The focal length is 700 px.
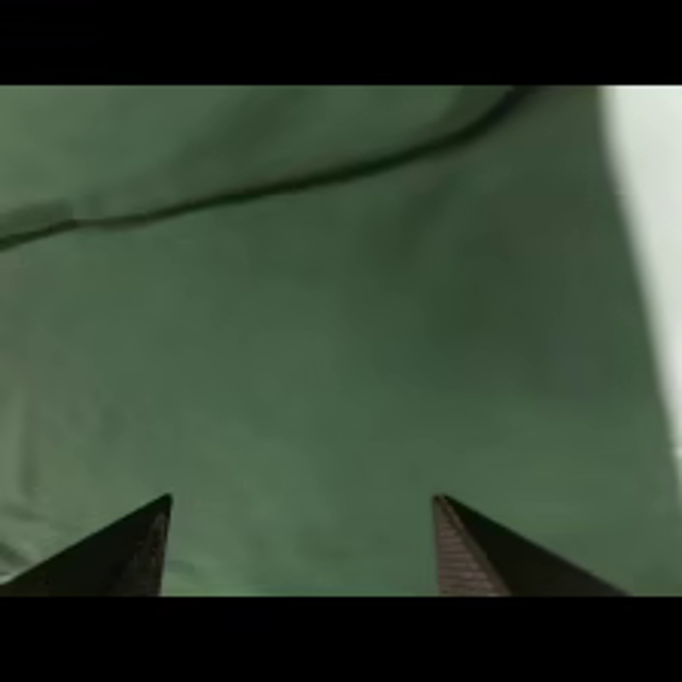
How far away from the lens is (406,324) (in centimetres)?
22.0

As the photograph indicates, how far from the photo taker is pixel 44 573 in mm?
140

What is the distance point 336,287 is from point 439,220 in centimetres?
4.4

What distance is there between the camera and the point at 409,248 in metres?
0.211

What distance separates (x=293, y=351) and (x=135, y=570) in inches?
4.38

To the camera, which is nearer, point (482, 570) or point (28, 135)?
point (482, 570)

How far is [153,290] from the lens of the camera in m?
0.286

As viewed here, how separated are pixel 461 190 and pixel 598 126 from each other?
0.038 meters

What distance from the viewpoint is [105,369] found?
0.323 meters

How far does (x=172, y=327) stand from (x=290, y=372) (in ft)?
0.200

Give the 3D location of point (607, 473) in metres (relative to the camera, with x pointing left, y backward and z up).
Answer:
(-0.087, -0.196, -0.027)

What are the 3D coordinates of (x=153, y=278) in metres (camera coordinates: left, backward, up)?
(0.058, -0.283, 0.041)

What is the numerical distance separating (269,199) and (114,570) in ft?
0.451

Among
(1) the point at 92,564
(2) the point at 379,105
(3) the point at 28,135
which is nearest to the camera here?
(1) the point at 92,564

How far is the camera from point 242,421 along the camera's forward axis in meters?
0.280

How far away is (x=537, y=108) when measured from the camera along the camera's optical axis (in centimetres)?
17.8

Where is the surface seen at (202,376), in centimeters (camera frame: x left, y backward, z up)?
(3.8, -28.5, 0.1)

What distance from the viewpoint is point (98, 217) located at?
290 mm

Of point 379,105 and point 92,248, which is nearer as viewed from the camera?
point 379,105

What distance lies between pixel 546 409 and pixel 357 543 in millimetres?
95

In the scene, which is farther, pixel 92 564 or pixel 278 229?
pixel 278 229

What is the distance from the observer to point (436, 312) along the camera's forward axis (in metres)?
0.212

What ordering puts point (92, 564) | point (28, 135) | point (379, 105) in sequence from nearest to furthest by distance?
1. point (92, 564)
2. point (379, 105)
3. point (28, 135)
